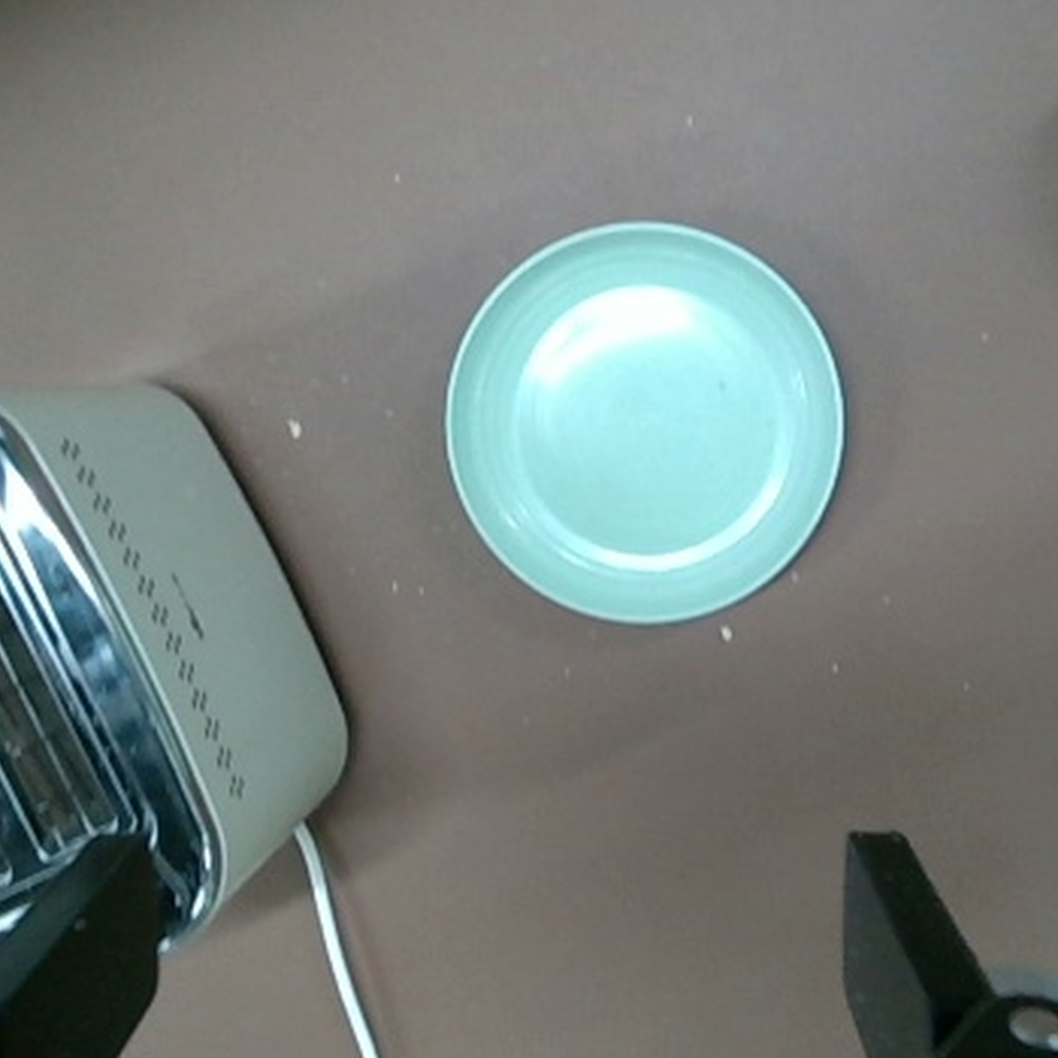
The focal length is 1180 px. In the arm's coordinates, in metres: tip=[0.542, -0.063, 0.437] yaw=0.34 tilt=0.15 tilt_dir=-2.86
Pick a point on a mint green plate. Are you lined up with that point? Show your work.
Mint green plate: pixel (645, 400)
Spot straight below the gripper: (688, 468)
Offset right in the picture ≈ -0.021 m
Offset up in the picture ≈ 0.035 m
Picture right, in the arm's axes = (cos(yaw), sin(yaw)) = (cos(0.34), sin(0.34)) = (0.943, 0.333)
Picture up, in the arm's axes = (-sin(yaw), cos(yaw)) = (-0.333, 0.943)
Move = offset right × picture right + offset up × picture up = -0.021 × (0.943, 0.333) + 0.035 × (-0.333, 0.943) = (-0.031, 0.026) m
Goal = tip + move = (0.542, -0.063) + (-0.031, 0.026) = (0.511, -0.037) m
Length of the move = √((-0.031)² + 0.026²) = 0.040 m
Lined up (within 0.02 m)? 0.040 ≥ 0.02, so no
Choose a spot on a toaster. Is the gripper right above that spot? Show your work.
Toaster: pixel (19, 615)
Spot straight below the gripper: (688, 468)
Offset right in the picture ≈ -0.253 m
Offset up in the picture ≈ -0.037 m
Picture right, in the arm's axes = (cos(yaw), sin(yaw)) = (cos(0.34), sin(0.34)) = (0.943, 0.333)
Picture up, in the arm's axes = (-sin(yaw), cos(yaw)) = (-0.333, 0.943)
Move = offset right × picture right + offset up × picture up = -0.253 × (0.943, 0.333) + (-0.037) × (-0.333, 0.943) = (-0.226, -0.119) m
Goal = tip + move = (0.542, -0.063) + (-0.226, -0.119) = (0.316, -0.182) m
Length of the move = √((-0.226)² + (-0.119)²) = 0.255 m
Lined up (within 0.02 m)? 0.255 ≥ 0.02, so no
